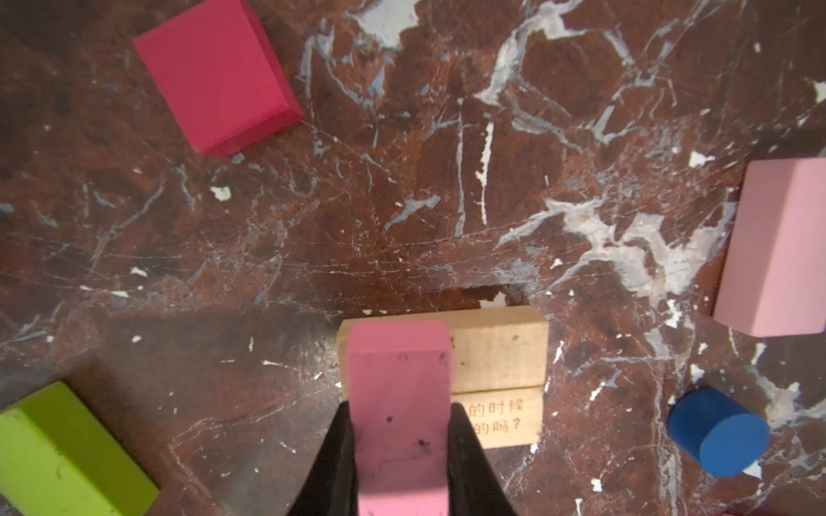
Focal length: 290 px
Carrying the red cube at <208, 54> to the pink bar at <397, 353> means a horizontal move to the right in the frame.
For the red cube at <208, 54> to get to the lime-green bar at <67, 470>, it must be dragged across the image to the left.
